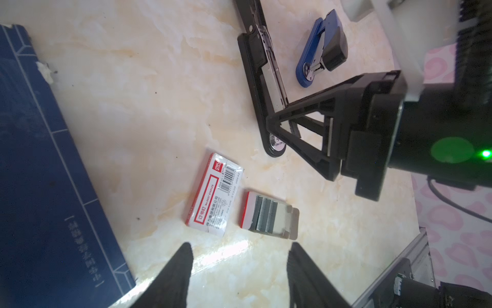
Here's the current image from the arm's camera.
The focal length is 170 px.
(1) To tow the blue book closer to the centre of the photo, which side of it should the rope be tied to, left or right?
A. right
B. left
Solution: A
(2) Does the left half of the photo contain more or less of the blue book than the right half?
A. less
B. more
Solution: B
